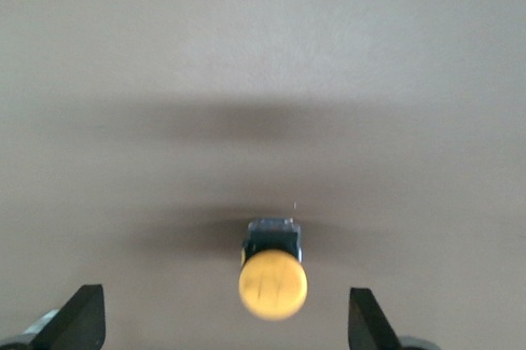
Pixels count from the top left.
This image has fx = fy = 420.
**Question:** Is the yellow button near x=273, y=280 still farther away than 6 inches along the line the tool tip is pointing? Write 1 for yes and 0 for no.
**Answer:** 0

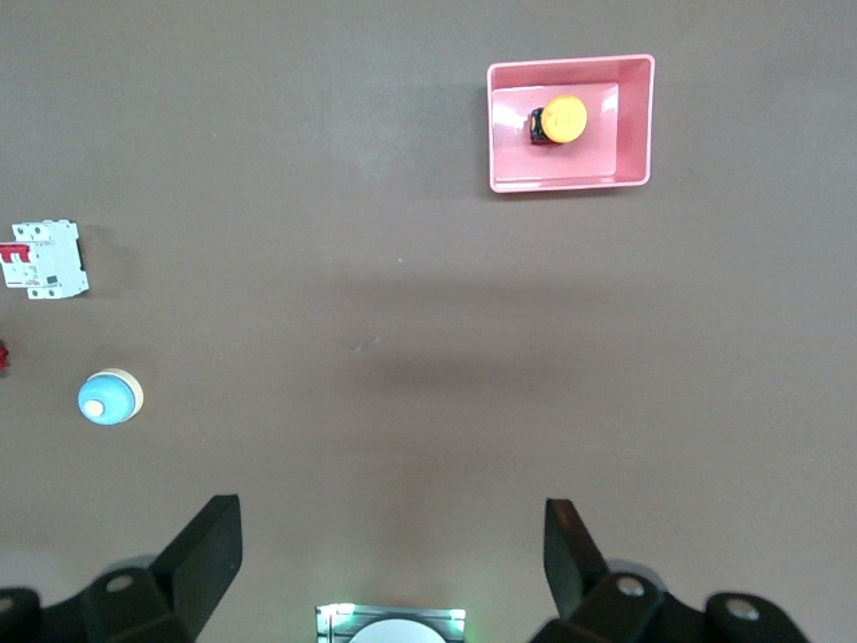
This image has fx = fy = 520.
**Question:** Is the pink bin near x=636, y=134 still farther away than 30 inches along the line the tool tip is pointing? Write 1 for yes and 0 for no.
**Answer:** 0

